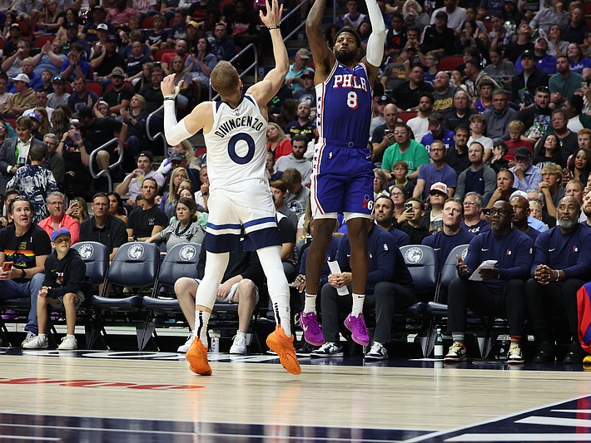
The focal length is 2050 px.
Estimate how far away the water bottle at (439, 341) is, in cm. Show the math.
Edges: (438, 327), (438, 359)
Real size ≈ 26.9 cm
Size in the image = 359 − 327 = 32 px
Distance from the camera = focal length × real size / size in the image = 2050 × 26.9 / 32 = 1723.3 cm
